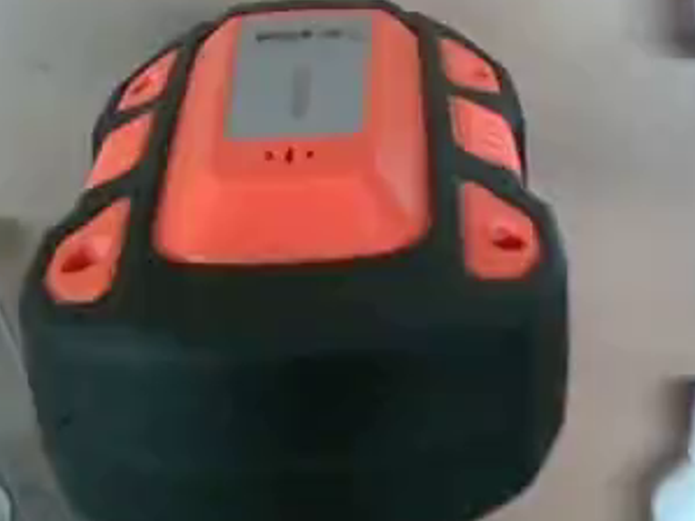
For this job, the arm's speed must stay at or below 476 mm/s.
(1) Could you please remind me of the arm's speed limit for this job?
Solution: The arm's speed limit for this job is 476 mm/s.
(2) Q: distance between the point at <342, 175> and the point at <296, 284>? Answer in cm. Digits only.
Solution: 1.5
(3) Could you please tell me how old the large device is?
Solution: Sorry, I can't tell from the photo.
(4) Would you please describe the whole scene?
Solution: A large black device with bright orange panels and a grey rectangular area on top fills most of the view. It is seen against a plain, pale surface, and the picture is rather blurry. Small parts of other, unclear items show at the edges.
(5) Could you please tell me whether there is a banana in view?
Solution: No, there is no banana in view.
